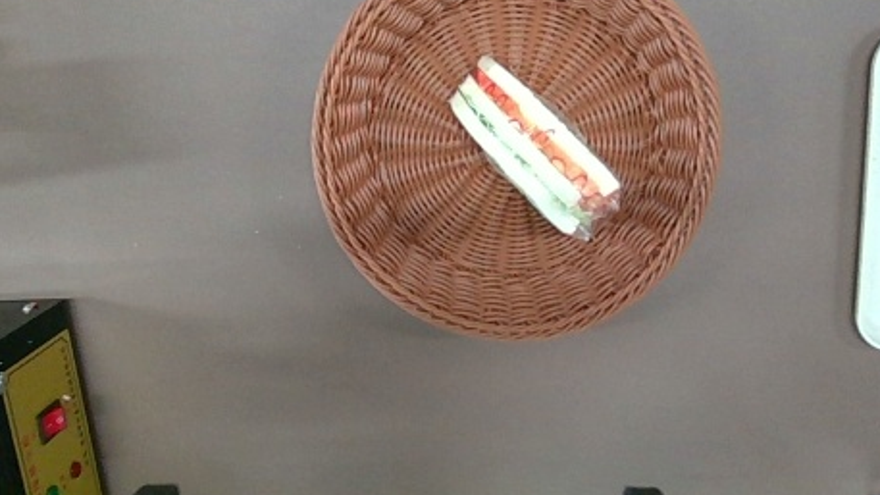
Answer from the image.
Shooting from very close at one fixed distance, which of the basket seen at (422,251) or the sandwich would need fewer photos stitched together to cover all of it?
The sandwich
If the basket seen at (422,251) and the sandwich were moved into a crowded drawer, which would need the smaller clear patch, the sandwich or the basket seen at (422,251)?
The sandwich
